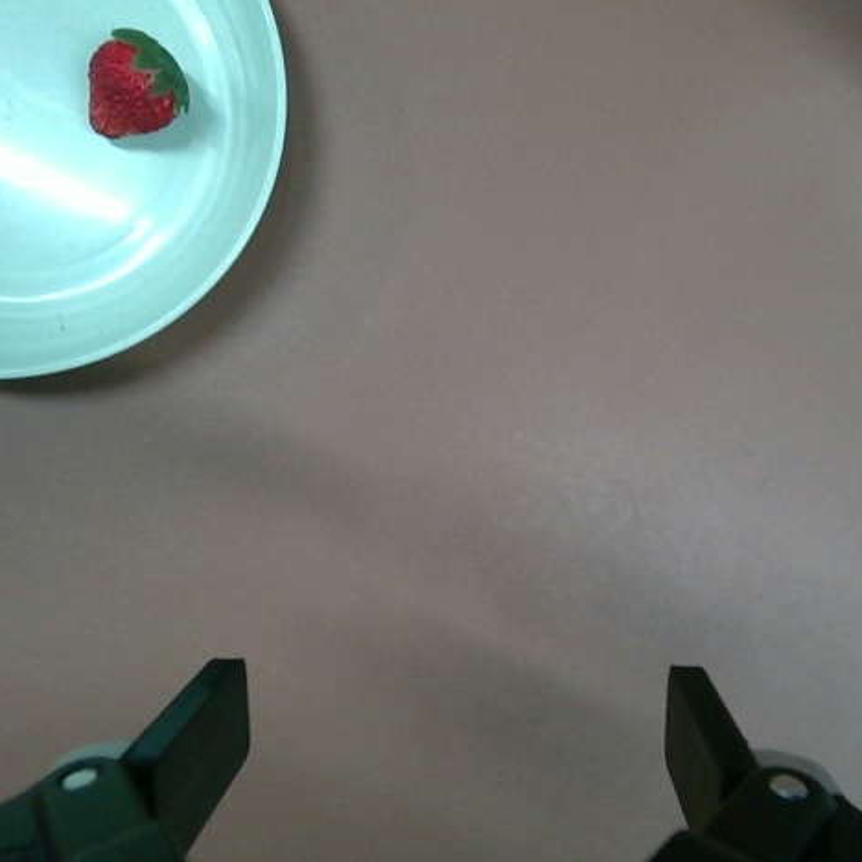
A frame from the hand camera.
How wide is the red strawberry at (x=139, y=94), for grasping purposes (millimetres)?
31
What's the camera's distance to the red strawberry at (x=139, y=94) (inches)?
9.7
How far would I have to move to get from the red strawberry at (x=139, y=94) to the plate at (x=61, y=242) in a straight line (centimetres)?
6.1
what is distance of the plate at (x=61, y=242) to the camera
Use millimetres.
260
